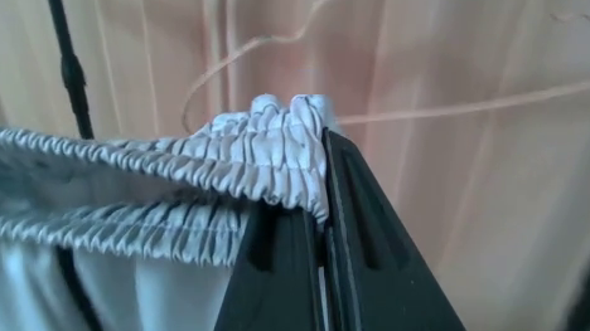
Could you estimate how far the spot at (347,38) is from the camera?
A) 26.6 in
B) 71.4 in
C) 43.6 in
A) 26.6 in
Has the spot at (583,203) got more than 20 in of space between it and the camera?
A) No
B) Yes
B) Yes
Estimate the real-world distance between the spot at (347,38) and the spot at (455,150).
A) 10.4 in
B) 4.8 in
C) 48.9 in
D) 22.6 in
A) 10.4 in
